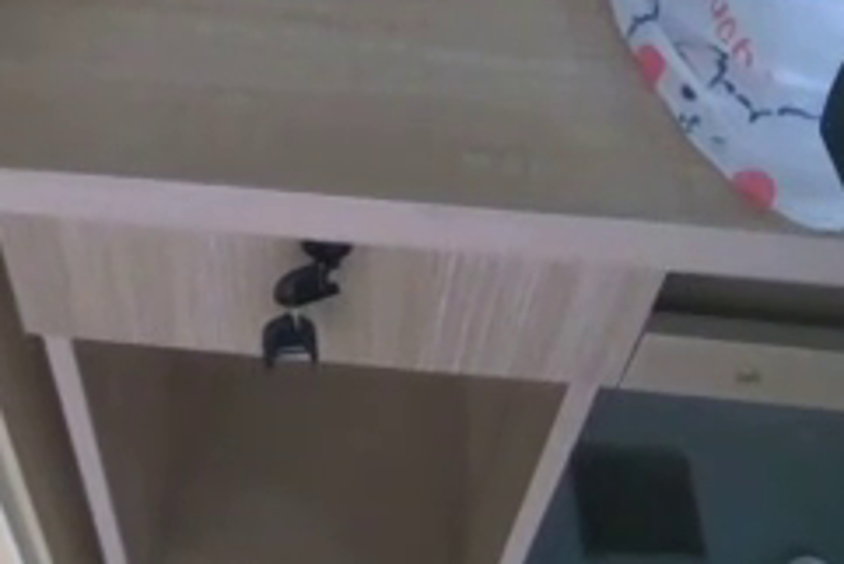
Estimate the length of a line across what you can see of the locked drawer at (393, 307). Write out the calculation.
Physical span ≈ 28.1 cm
Edges: (11, 276), (639, 328)
Span in pixels = √((639 − 11)² + (328 − 276)²) = 630 px
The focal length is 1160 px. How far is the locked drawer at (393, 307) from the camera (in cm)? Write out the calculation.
Distance from the camera = focal length × physical span / span in pixels = 1160 × 28.1 / 630 = 51.7 cm
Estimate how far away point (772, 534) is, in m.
1.08
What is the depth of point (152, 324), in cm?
54.3
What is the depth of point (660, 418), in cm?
115.4
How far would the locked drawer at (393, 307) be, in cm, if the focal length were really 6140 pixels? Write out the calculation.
Distance from the camera = focal length × physical span / span in pixels = 6140 × 28.1 / 630 = 273.9 cm
